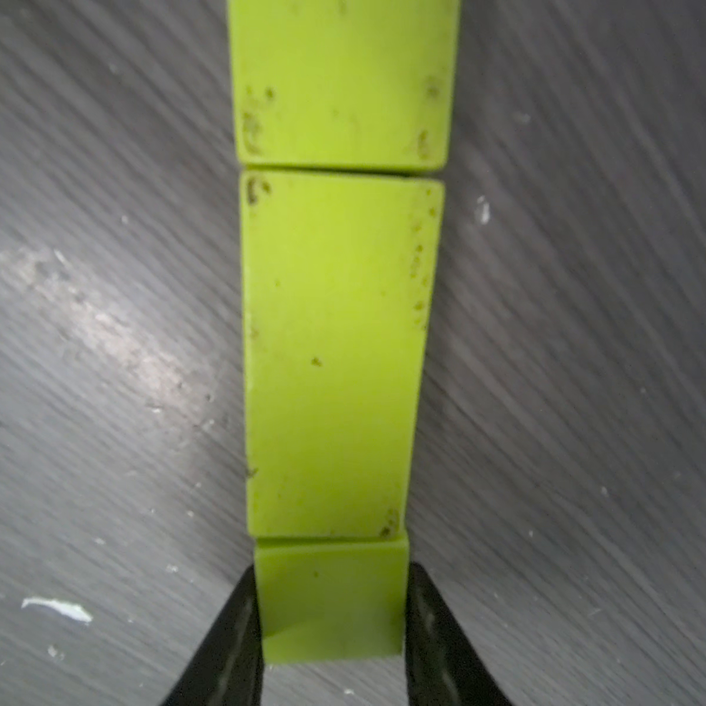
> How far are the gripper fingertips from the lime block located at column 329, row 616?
1.6cm
